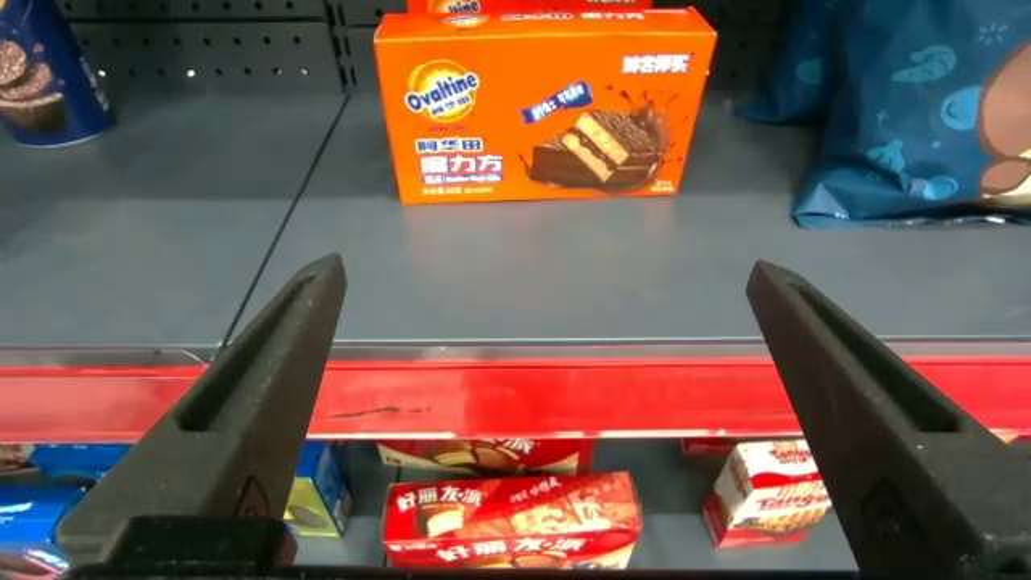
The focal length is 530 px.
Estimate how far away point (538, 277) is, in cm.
28.4
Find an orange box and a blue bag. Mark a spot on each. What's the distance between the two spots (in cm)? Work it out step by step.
Orange box: at (542, 102), depth ≈ 29.3 cm
Blue bag: at (925, 152), depth ≈ 28.1 cm
Gap in the image plane ≈ 20.3 cm
Depth gap = 29.3 − 28.1 = 1.2 cm
Distance = √(gap in the image plane² + depth gap²) = √(20.3² + 1.2²) = 20.3 cm
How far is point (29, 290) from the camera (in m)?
0.274
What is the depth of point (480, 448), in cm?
57.7
